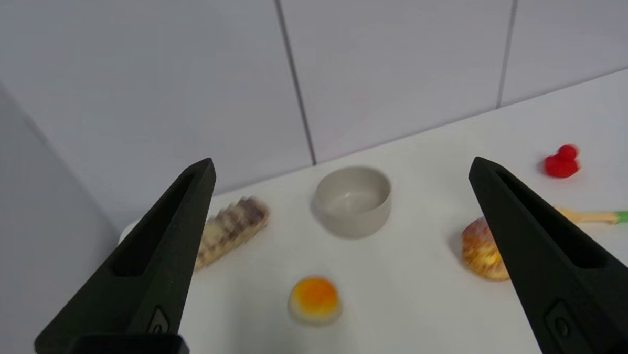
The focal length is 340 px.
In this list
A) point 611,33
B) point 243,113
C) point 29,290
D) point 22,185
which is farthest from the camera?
point 611,33

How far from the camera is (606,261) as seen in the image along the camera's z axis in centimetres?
7.4

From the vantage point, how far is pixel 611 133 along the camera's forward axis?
22.26 inches

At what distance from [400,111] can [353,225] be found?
0.28 m

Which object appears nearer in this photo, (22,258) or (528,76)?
(22,258)

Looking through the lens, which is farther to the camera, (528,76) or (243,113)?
(528,76)

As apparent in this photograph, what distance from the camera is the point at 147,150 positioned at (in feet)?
1.89

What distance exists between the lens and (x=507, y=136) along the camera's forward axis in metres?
0.62

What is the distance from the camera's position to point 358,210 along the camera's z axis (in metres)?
0.54

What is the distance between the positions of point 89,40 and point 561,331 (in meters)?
0.57

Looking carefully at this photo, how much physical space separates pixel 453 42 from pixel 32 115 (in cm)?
68.2

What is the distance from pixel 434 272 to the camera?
1.404 ft

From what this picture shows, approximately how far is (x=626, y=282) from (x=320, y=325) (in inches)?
14.38

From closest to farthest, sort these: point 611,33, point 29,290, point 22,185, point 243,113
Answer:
1. point 29,290
2. point 22,185
3. point 243,113
4. point 611,33

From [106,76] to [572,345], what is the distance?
0.58m

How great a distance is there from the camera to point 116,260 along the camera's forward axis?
78 mm

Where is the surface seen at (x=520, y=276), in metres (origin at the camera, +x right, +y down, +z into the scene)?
(0.057, 0.027, 0.091)

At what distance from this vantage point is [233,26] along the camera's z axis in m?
0.50

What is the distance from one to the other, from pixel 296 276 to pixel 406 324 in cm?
16.0

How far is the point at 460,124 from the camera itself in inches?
26.69

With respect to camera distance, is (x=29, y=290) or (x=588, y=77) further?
(x=588, y=77)

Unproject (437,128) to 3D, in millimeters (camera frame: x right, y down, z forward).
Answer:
(250, -97, 682)

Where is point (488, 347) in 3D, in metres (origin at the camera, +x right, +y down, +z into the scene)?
(0.183, 0.179, 0.345)
